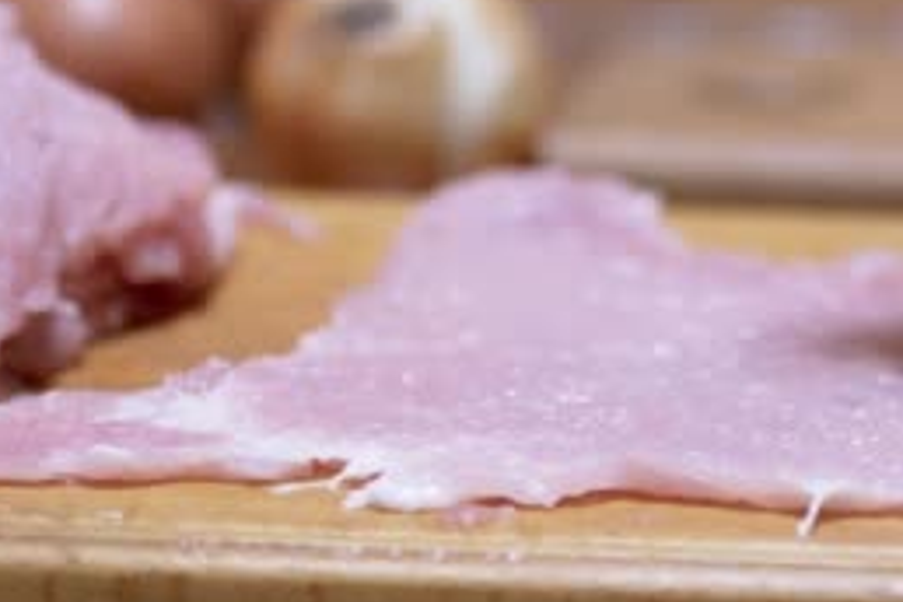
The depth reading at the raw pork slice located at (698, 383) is 61.8 cm.
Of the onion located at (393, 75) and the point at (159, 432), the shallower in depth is the point at (159, 432).
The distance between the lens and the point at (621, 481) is 58.3 cm.
